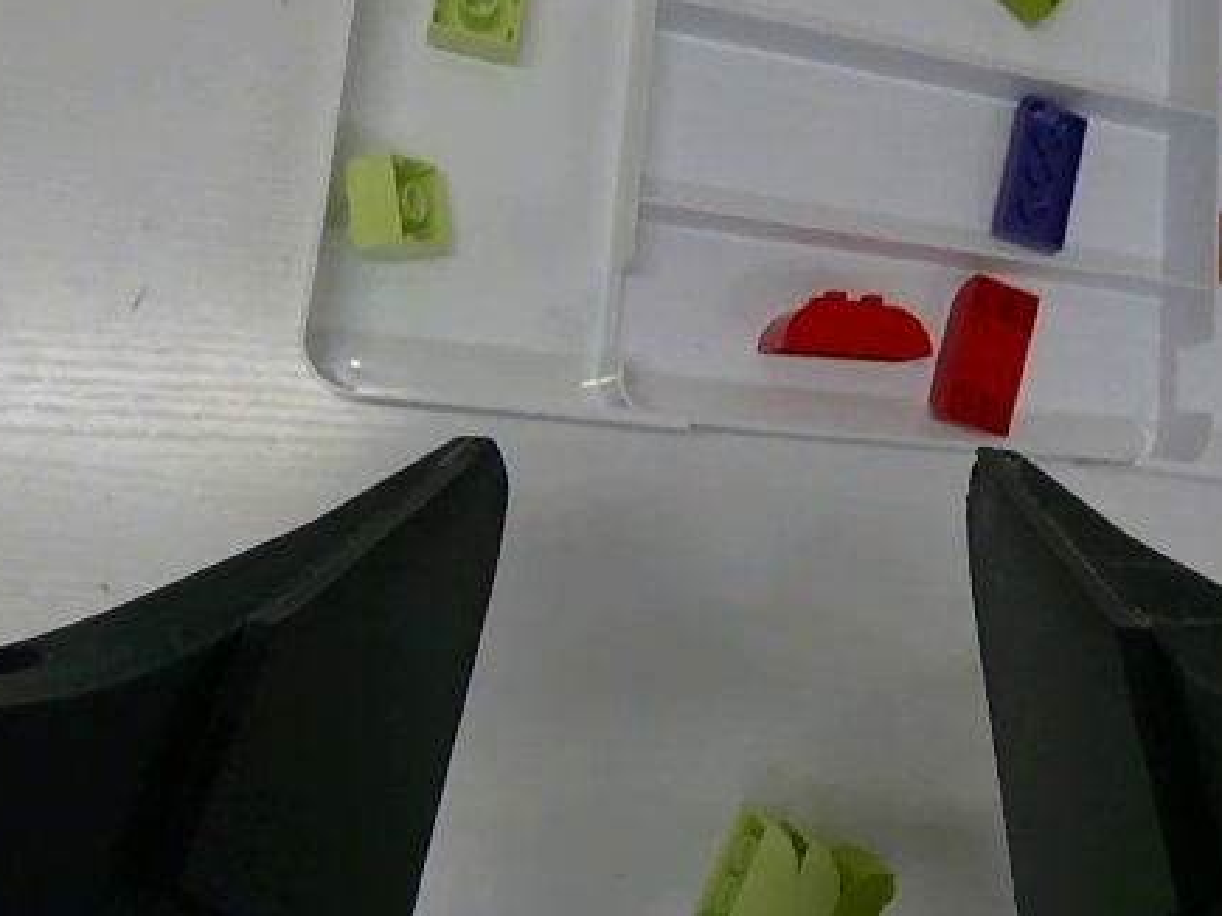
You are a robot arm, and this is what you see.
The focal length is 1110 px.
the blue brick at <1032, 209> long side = 67 mm
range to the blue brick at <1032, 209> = 492 mm
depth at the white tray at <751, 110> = 461 mm
